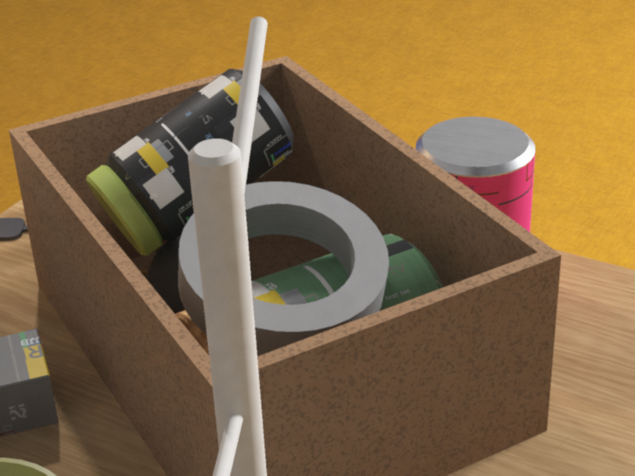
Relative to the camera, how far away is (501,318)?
2.099 feet

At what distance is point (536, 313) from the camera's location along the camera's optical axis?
652 mm

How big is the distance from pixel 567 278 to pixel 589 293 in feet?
0.07

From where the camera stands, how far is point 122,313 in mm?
666

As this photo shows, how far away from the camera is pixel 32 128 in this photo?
0.78 meters

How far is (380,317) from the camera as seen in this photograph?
60.0 centimetres

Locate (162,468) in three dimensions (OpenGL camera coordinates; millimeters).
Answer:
(-86, -129, -690)

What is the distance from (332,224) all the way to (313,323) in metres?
0.08

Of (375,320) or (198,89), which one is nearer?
(375,320)

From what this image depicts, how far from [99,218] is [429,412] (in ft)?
0.98

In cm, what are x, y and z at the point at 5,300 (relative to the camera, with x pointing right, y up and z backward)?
(-21.1, -4.2, -83.5)

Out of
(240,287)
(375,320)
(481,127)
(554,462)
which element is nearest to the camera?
(240,287)

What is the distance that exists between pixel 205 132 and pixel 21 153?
12.4 cm

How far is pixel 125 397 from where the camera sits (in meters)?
0.72

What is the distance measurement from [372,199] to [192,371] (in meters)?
0.25

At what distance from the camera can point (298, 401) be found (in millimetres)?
593

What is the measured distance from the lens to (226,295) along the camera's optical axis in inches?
15.08

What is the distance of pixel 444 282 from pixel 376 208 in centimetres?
7.8

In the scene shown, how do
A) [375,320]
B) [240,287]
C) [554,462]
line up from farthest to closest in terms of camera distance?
1. [554,462]
2. [375,320]
3. [240,287]

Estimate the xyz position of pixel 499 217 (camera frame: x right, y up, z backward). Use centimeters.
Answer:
(9.9, 1.1, -67.3)

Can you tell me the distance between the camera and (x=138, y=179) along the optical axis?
727 millimetres

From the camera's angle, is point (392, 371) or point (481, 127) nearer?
point (392, 371)

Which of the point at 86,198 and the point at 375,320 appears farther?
the point at 86,198
